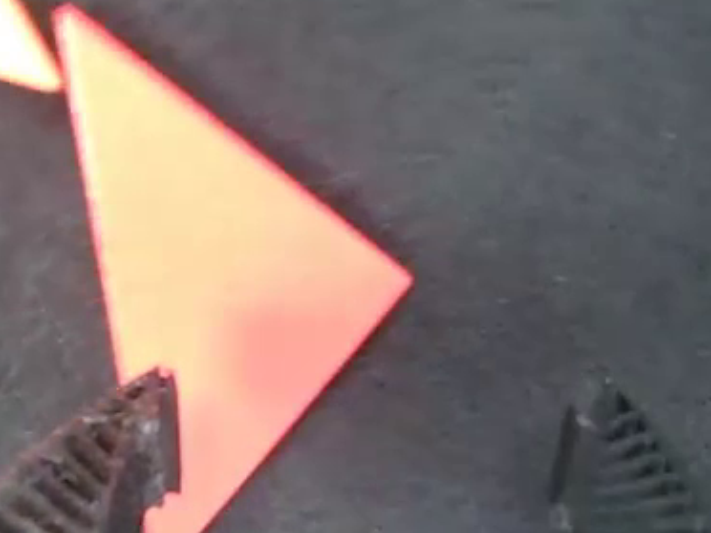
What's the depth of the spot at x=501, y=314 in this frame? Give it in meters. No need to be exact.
Around 0.15 meters

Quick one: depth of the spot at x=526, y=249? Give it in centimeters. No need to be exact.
Around 15 centimeters

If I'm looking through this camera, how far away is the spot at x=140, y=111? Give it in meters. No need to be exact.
Around 0.13 meters

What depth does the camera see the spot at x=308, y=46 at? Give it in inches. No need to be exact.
Around 5 inches

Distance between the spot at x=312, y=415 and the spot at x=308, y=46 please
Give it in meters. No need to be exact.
Around 0.06 meters

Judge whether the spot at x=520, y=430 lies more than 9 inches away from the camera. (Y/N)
N

